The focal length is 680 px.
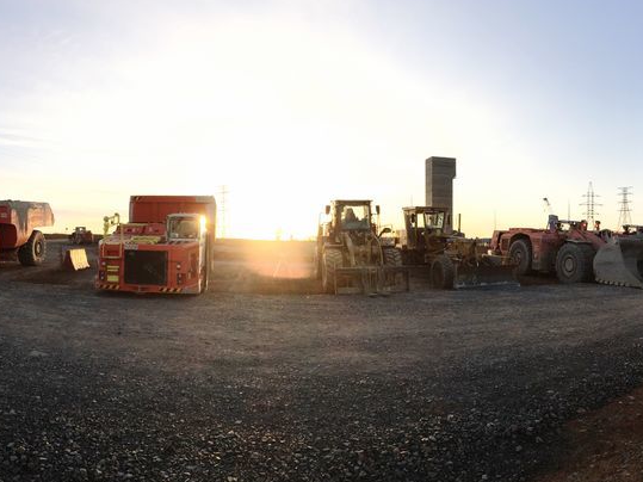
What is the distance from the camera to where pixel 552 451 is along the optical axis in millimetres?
5649

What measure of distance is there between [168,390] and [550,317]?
8.11m

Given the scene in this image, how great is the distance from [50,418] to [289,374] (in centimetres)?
294

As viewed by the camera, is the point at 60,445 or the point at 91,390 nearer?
the point at 60,445

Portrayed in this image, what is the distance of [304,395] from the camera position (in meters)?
6.97

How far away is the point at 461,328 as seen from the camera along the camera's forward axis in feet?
37.9

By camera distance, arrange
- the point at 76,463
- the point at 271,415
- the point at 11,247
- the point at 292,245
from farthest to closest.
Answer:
1. the point at 292,245
2. the point at 11,247
3. the point at 271,415
4. the point at 76,463

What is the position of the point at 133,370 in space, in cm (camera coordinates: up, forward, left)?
(-150, 770, 219)

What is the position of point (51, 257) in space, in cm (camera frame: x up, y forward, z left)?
(-75, 3023, 1251)

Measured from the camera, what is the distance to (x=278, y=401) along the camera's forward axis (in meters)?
6.71

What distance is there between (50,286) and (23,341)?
925cm

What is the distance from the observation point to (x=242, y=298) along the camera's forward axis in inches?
635

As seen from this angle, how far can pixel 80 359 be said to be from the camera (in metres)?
8.15

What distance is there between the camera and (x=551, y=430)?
19.9 feet

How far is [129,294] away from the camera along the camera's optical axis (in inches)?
644

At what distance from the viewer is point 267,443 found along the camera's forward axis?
5574 millimetres

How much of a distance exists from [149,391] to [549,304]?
10.5 meters

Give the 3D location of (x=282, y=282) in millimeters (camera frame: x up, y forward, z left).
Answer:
(-1201, 19998, 1215)

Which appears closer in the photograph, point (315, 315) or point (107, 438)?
point (107, 438)

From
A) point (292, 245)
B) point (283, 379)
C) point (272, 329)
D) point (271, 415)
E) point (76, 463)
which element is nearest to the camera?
point (76, 463)

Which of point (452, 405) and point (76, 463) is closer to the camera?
point (76, 463)

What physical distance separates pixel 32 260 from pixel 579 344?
67.1 ft

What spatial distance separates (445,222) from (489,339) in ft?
39.3
